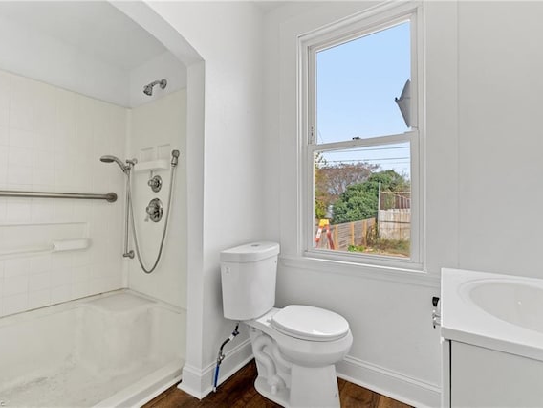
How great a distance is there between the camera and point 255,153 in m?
1.88

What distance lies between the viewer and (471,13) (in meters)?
1.25

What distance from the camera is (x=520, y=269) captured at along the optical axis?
1137 mm

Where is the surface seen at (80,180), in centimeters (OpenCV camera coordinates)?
(-153, -19, 217)

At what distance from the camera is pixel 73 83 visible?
2.14 metres

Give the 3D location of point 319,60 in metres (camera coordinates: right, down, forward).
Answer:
(0.33, -0.98, 1.82)

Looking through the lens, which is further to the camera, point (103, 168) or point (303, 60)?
point (103, 168)

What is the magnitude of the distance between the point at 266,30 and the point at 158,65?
3.27 ft

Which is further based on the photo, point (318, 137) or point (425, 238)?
point (318, 137)

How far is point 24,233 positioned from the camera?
1.88 meters

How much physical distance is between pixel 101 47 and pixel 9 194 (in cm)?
130

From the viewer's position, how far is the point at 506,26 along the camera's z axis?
3.89 feet

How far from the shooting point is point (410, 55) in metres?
1.48

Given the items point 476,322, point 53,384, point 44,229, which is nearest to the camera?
point 476,322

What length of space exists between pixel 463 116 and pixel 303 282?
4.18ft

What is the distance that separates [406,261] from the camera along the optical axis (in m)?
1.46

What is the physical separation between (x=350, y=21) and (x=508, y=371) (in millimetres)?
1806

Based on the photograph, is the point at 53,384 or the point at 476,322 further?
the point at 53,384

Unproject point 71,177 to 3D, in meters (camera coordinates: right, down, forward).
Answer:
(-1.56, -0.21, 2.12)

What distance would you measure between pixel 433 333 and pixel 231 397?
1108 millimetres

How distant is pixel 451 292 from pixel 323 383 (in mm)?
804

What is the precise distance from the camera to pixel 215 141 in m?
1.57

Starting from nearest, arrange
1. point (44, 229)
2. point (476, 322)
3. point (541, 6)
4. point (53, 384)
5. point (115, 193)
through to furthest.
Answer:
point (476, 322), point (541, 6), point (53, 384), point (44, 229), point (115, 193)
